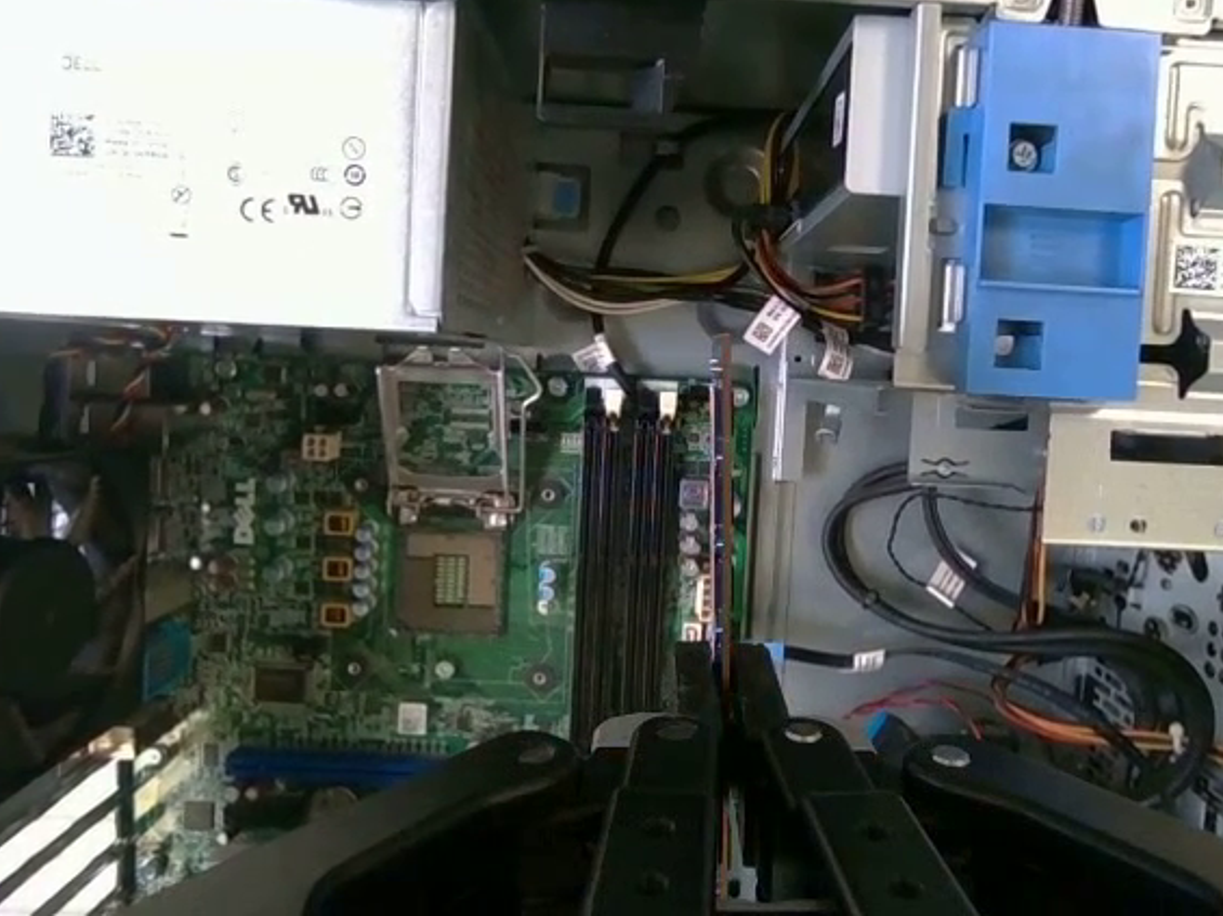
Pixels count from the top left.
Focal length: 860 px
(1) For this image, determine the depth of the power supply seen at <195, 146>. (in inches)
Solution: I'd estimate 7.6 inches.
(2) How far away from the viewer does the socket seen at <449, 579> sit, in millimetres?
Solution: That's 342 millimetres.
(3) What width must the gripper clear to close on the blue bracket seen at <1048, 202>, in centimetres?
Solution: It measures about 4.5 centimetres.
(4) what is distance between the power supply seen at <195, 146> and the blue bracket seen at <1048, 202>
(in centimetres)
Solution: roughly 19.2 centimetres
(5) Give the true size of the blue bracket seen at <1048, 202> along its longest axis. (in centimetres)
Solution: 8.1 centimetres or so.
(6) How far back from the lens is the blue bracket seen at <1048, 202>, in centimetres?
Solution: Approximately 18.6 centimetres.
